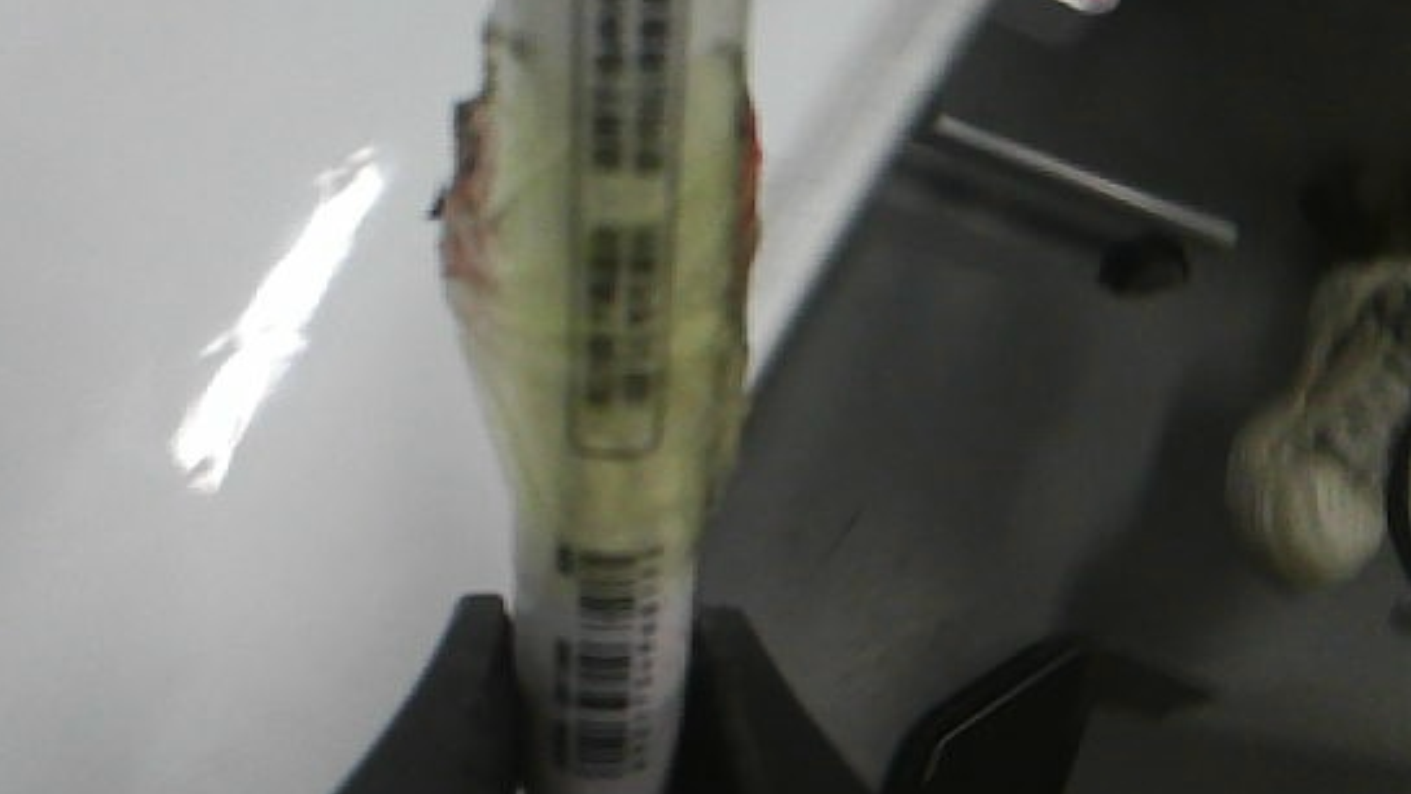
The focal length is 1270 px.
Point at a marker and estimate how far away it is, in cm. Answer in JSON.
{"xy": [618, 284], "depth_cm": 7.4}
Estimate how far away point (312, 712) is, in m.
0.204
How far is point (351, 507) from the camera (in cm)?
21.3
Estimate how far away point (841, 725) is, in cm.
96.1
